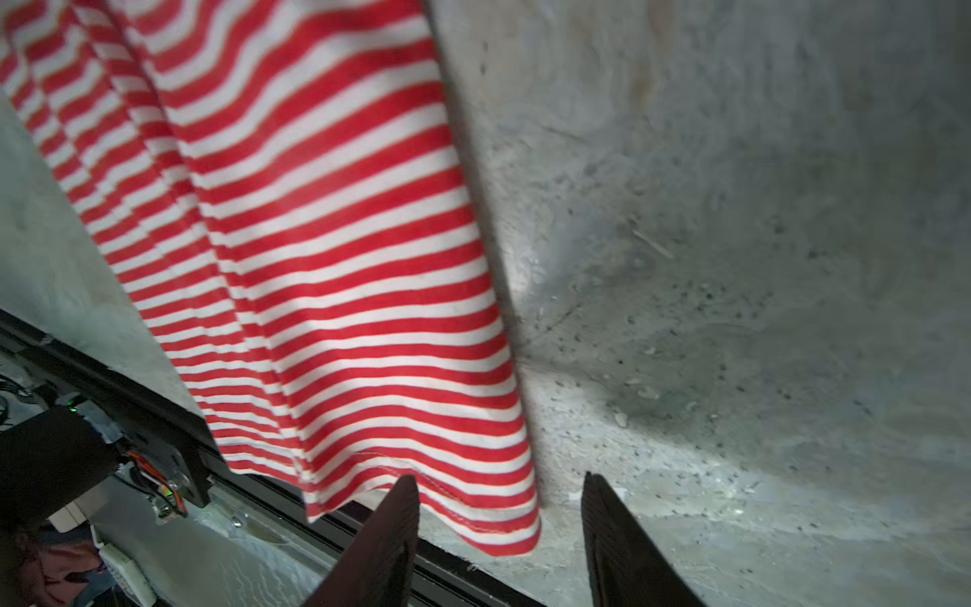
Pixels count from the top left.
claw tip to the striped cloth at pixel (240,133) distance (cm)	12
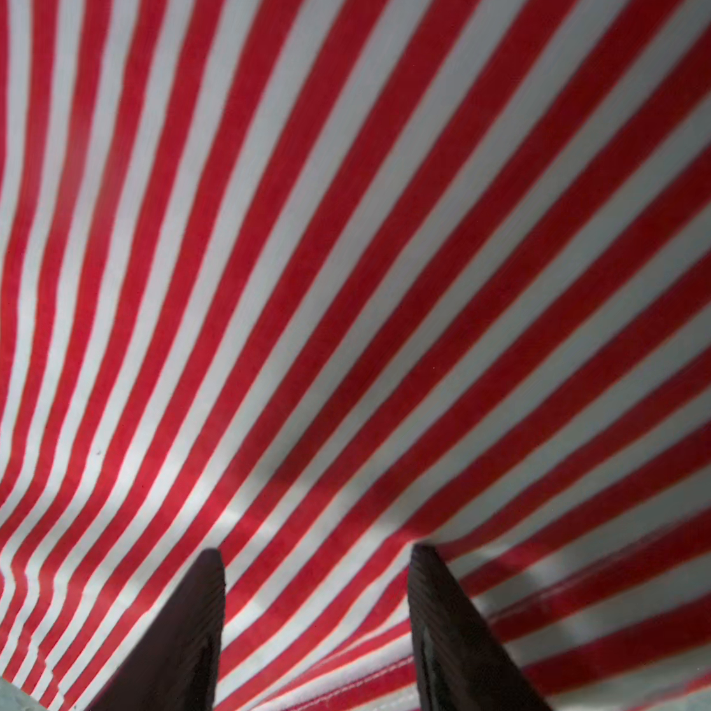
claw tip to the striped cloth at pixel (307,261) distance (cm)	6
